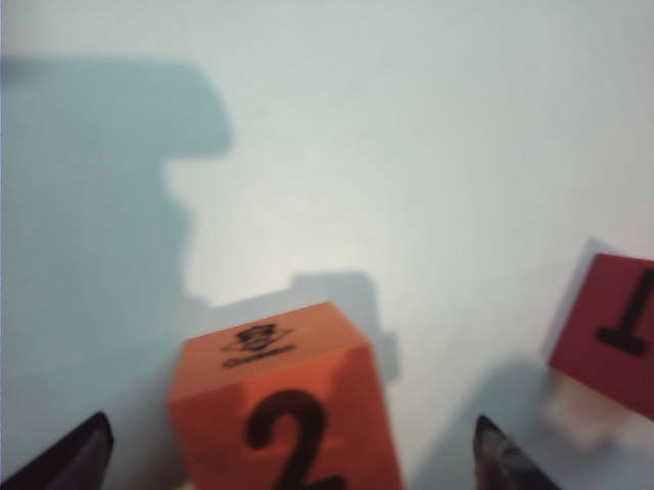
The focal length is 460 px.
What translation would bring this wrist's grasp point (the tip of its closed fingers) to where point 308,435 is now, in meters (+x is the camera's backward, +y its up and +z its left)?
(-0.014, -0.006, -0.003)

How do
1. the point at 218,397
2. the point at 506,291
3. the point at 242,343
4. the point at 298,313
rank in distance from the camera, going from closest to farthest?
the point at 218,397, the point at 242,343, the point at 298,313, the point at 506,291

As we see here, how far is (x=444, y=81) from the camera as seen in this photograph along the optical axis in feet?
0.548

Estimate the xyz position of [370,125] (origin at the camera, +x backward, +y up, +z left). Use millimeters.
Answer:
(-163, 43, -12)

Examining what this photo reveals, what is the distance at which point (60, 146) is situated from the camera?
14.3cm

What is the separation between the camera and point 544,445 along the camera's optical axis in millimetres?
191

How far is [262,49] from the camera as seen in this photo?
0.153 meters

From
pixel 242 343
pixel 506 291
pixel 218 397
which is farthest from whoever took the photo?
pixel 506 291

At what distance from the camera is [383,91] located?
0.163 meters

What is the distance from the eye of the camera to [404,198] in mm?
168

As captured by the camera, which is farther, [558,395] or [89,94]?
[558,395]

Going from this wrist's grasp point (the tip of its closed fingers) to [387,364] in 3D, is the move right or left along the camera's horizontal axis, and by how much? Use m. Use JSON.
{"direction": "right", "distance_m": 0.029}

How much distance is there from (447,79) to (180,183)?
0.100 meters

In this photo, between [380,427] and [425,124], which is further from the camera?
[425,124]

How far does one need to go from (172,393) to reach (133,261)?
59mm

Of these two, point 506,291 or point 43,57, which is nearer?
point 43,57

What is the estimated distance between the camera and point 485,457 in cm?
9.4

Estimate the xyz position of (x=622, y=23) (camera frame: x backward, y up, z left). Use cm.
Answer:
(-18.1, 8.7, -11.2)

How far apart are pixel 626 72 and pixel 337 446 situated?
178 mm

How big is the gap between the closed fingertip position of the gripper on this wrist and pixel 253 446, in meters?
0.017

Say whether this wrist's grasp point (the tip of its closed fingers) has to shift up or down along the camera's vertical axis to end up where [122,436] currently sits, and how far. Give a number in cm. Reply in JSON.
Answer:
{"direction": "down", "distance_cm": 2.5}

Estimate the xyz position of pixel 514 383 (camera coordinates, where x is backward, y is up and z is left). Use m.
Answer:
(-0.185, -0.055, -0.071)

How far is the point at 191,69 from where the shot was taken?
5.85 inches

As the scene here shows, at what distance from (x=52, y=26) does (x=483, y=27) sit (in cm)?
14.2

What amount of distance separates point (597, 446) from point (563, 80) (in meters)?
0.151

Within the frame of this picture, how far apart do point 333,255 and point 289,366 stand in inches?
2.49

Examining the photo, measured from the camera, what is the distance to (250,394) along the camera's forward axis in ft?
0.347
